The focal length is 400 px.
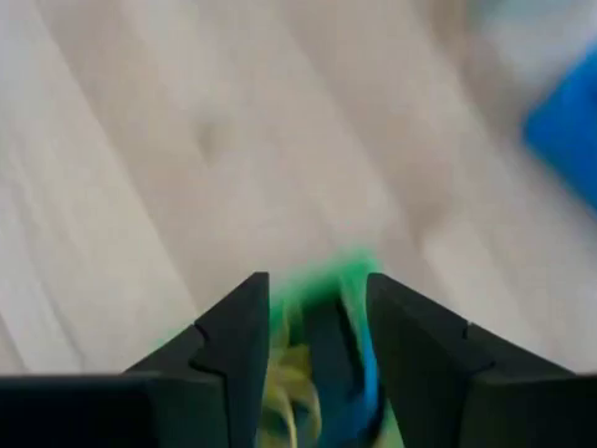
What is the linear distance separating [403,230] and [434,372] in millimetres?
201

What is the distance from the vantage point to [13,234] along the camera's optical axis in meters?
0.219

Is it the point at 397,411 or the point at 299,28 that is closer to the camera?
the point at 397,411

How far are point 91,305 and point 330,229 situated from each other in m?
0.146

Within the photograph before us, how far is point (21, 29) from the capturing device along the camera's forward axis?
0.781 ft

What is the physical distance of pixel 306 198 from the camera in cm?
25.6

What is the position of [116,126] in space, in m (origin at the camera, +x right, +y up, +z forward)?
(-0.110, 0.059, 0.240)

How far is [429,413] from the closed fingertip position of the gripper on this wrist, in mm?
43

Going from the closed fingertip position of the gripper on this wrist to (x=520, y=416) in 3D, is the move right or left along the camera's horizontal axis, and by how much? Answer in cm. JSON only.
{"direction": "right", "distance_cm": 2.0}

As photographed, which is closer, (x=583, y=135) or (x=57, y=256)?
(x=57, y=256)

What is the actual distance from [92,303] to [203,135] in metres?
0.118

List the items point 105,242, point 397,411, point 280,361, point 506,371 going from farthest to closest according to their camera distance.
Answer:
point 105,242 > point 280,361 > point 397,411 > point 506,371

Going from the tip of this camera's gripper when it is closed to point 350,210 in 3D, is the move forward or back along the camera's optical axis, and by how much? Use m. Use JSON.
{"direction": "forward", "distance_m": 0.150}

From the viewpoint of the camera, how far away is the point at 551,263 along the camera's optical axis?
0.281 meters

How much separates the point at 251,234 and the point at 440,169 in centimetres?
13.6

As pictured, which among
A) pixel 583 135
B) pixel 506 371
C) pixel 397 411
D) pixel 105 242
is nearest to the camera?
pixel 506 371

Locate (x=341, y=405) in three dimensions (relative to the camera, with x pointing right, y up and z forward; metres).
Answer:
(0.022, -0.092, 0.205)

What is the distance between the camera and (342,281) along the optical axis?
0.207 meters

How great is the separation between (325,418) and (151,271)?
12.4 centimetres

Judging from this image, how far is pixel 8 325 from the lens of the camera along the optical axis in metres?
0.212

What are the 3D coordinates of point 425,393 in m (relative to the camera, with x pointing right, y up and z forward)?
(0.023, -0.031, 0.074)

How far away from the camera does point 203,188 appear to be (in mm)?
244

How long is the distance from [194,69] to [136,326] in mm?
162

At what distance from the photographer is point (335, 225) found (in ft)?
0.841

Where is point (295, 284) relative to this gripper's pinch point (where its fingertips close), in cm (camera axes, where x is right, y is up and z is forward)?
(-0.9, -1.8, 13.6)

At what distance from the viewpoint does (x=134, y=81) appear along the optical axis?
24.6 cm

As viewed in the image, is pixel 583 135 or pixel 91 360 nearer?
pixel 91 360
